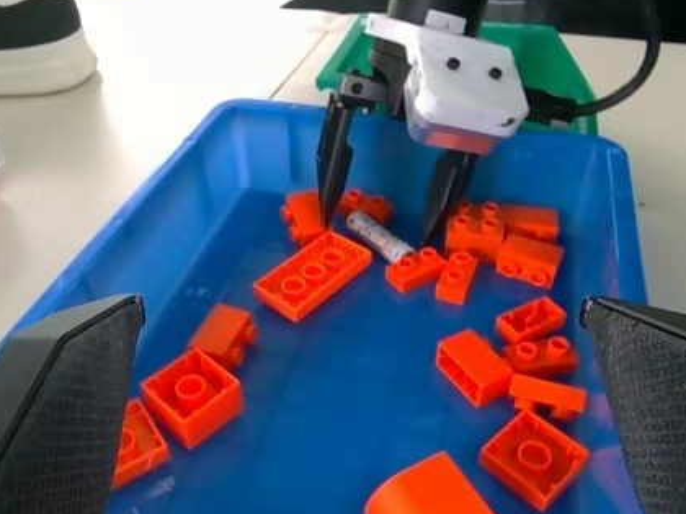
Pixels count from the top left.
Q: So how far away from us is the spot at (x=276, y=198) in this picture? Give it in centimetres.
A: approximately 39.4 cm
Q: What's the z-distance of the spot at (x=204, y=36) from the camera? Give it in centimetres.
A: approximately 64.9 cm
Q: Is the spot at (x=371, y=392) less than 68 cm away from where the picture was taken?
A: yes
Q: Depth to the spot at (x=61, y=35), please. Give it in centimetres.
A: approximately 52.6 cm
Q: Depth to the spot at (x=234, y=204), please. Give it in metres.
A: approximately 0.389 m
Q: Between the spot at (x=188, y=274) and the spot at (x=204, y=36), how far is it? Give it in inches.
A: approximately 15.4 in
